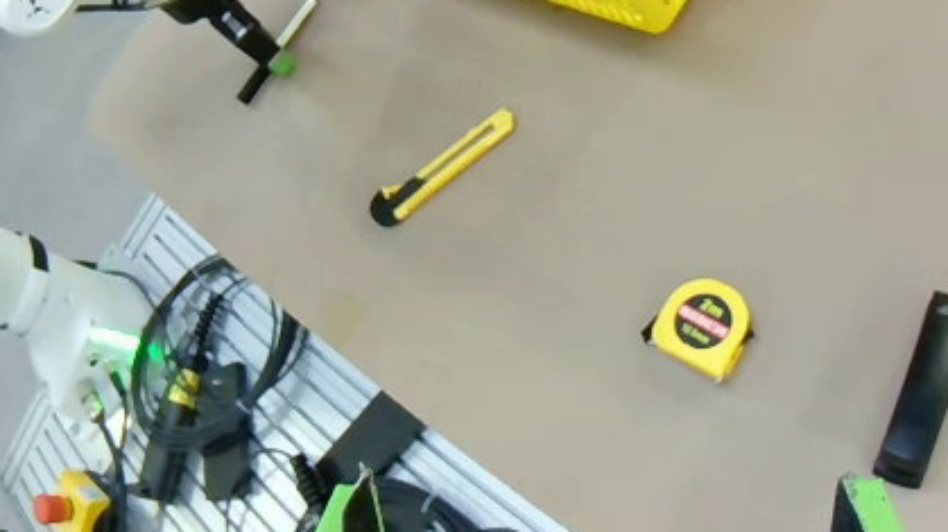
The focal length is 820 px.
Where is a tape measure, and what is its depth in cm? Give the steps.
Pixel: (704, 324)
Endpoints: (666, 301), (743, 345)
Size in the image = sqrt((743 - 666)**2 + (345 - 301)**2) = 89 px
Physical size ~ 6.0 cm
Distance from the camera = focal length * physical size / size in the image = 820 * 6.0 / 89 = 55.3 cm
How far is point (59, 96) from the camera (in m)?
2.578
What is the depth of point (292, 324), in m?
0.837
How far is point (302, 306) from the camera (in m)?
0.680
